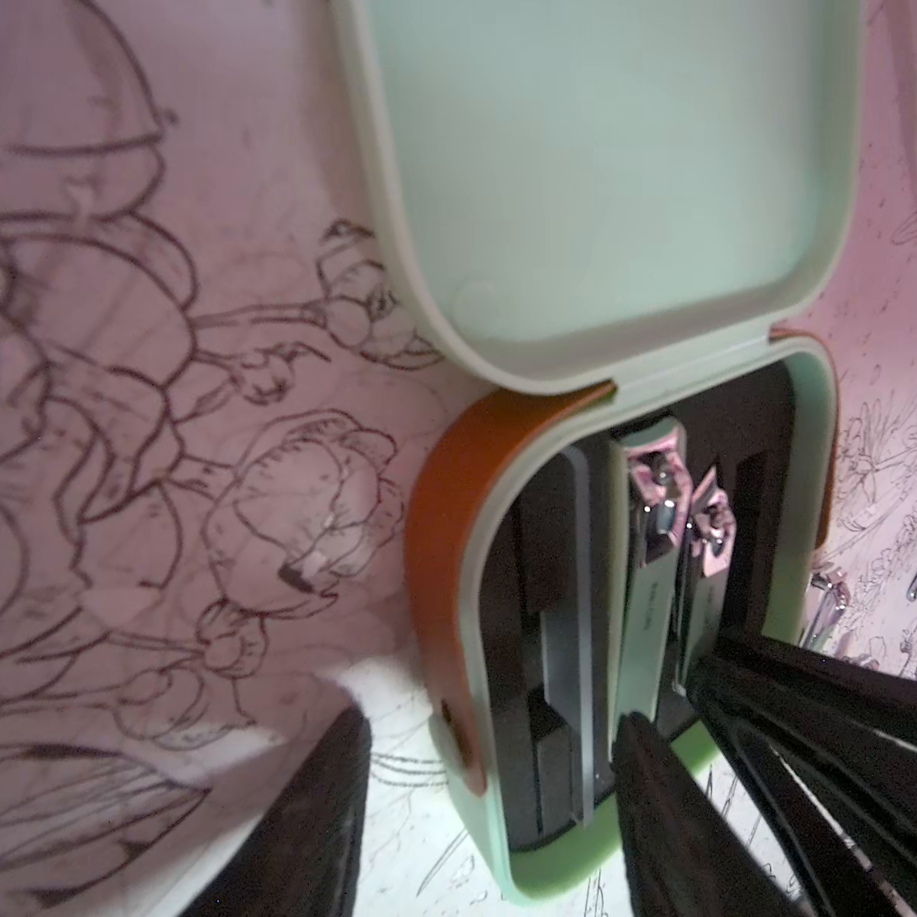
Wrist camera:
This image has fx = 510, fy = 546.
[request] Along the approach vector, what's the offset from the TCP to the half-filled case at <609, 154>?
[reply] 25 mm
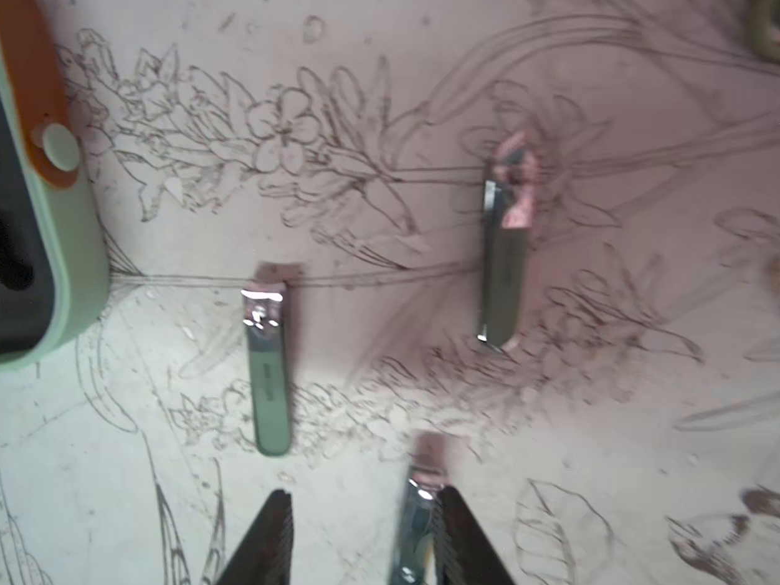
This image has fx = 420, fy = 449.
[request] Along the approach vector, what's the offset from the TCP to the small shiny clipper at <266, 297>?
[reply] 46 mm
